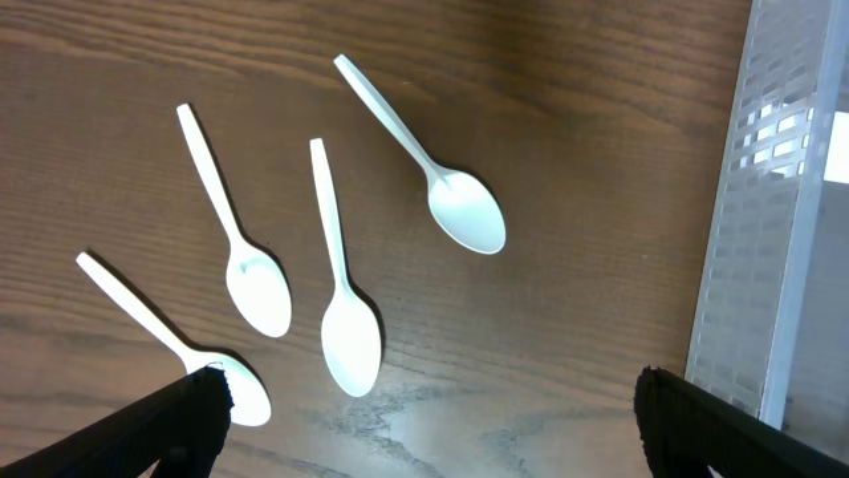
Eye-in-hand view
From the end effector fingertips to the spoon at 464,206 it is 19.0cm.
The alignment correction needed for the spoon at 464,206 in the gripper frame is 2.4cm right and 3.0cm down.
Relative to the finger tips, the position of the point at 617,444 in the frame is lower.
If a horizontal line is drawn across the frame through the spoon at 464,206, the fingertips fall below it.
